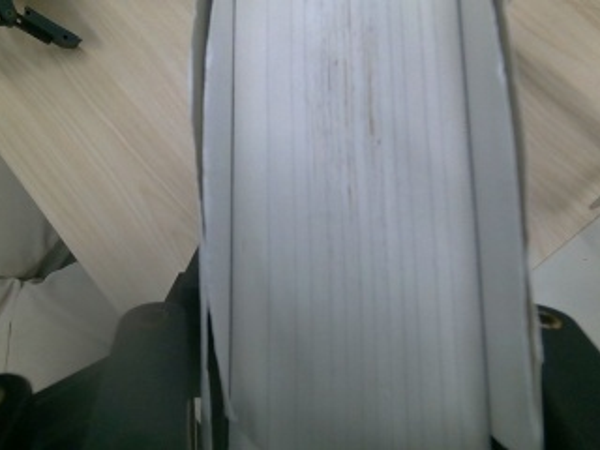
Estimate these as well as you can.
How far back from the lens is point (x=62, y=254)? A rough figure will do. 18 inches.
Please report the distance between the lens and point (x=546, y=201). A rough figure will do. 11 inches.
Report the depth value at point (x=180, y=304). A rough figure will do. 3 inches.
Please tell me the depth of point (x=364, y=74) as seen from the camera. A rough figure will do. 3 inches.
